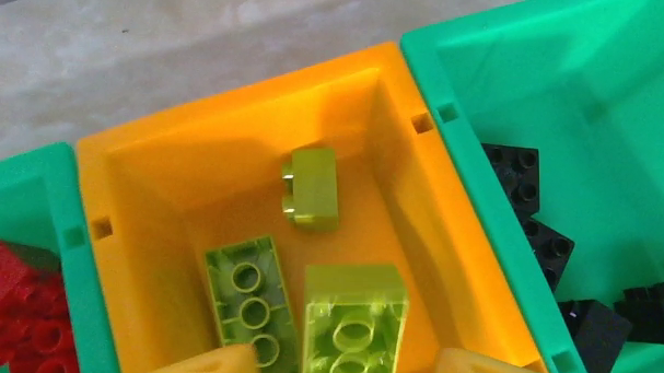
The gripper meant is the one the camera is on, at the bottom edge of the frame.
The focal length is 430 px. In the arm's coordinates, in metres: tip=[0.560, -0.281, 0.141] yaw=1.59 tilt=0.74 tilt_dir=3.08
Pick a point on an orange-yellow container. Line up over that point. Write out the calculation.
Orange-yellow container: pixel (142, 165)
Spot straight below the gripper: (338, 359)
Error right in the image: about -0.072 m
Error up in the image: about 0.066 m
Image right, in the arm's axes = (cos(yaw), sin(yaw)) = (cos(1.59), sin(1.59)) = (-0.019, 1.000)
Image up, in the arm's axes = (-sin(yaw), cos(yaw)) = (-1.000, -0.019)
Move = error right * image right + error up * image up = -0.072 * (-0.019, 1.000) + 0.066 * (-1.000, -0.019) = (-0.065, -0.073) m
Goal = tip + move = (0.560, -0.281) + (-0.065, -0.073) = (0.495, -0.354) m
Length of the move = sqrt((-0.065)^2 + (-0.073)^2) = 0.098 m
Lined up already (within 0.02 m)? 0.098 >= 0.02, so no
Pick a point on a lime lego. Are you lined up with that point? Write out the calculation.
Lime lego: pixel (350, 366)
Spot straight below the gripper: (338, 359)
Error right in the image: about 0.004 m
Error up in the image: about -0.003 m
Image right, in the arm's axes = (cos(yaw), sin(yaw)) = (cos(1.59), sin(1.59)) = (-0.019, 1.000)
Image up, in the arm's axes = (-sin(yaw), cos(yaw)) = (-1.000, -0.019)
Move = error right * image right + error up * image up = 0.004 * (-0.019, 1.000) + (-0.003) * (-1.000, -0.019) = (0.003, 0.004) m
Goal = tip + move = (0.560, -0.281) + (0.003, 0.004) = (0.563, -0.277) m
Length of the move = sqrt(0.003^2 + 0.004^2) = 0.005 m
Lined up (within 0.02 m)? 0.005 < 0.02, so yes
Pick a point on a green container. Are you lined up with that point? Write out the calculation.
Green container: pixel (614, 88)
Spot straight below the gripper: (338, 359)
Error right in the image: about 0.136 m
Error up in the image: about 0.123 m
Image right, in the arm's axes = (cos(yaw), sin(yaw)) = (cos(1.59), sin(1.59)) = (-0.019, 1.000)
Image up, in the arm's axes = (-sin(yaw), cos(yaw)) = (-1.000, -0.019)
Move = error right * image right + error up * image up = 0.136 * (-0.019, 1.000) + 0.123 * (-1.000, -0.019) = (-0.126, 0.134) m
Goal = tip + move = (0.560, -0.281) + (-0.126, 0.134) = (0.434, -0.147) m
Length of the move = sqrt((-0.126)^2 + 0.134^2) = 0.184 m
Lined up (within 0.02 m)? 0.184 >= 0.02, so no
